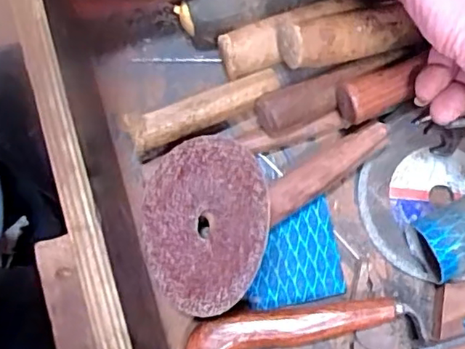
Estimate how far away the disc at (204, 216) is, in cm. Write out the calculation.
Opposite edges: (204, 136), (204, 318)
True span ≈ 9.9 cm
Span in pixels = 318 - 136 = 182 px
Focal length ≈ 570 px
Depth = focal length * true span / span in pixels = 570 * 9.9 / 182 = 31.0 cm
